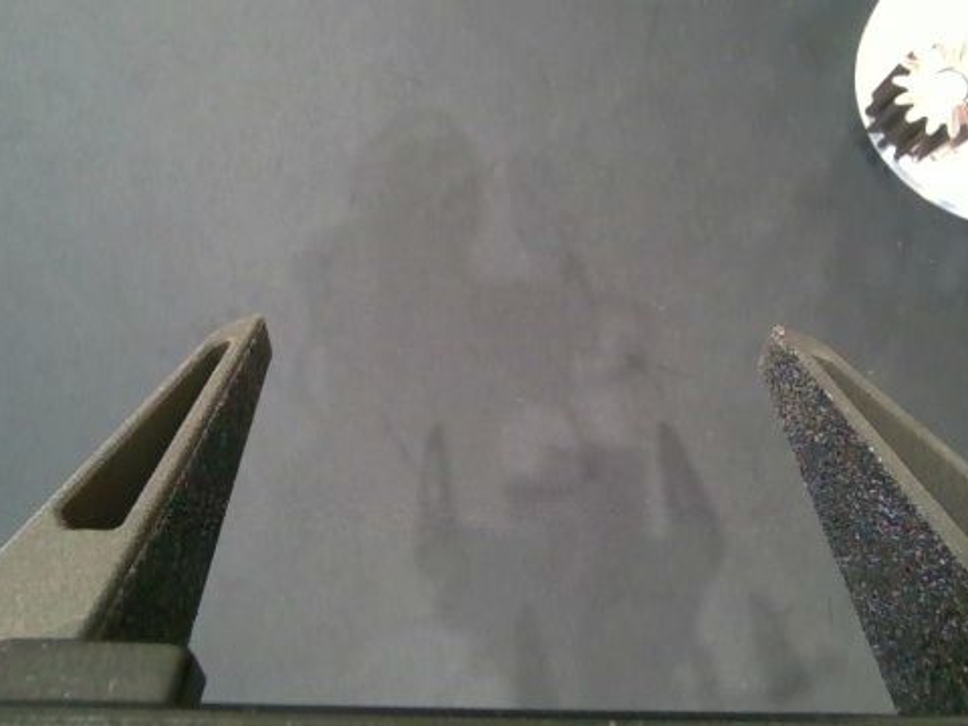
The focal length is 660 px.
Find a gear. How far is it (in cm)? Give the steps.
Pixel: (938, 99)
Edges: (910, 57), (966, 141)
Apparent size = √((966 − 910)² + (141 − 57)²) = 101 px
Real size ≈ 3.9 cm
Distance from the camera = focal length × real size / apparent size = 660 × 3.9 / 101 = 25.5 cm
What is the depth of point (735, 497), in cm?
28.0
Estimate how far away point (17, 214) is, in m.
0.34
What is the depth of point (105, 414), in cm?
32.4
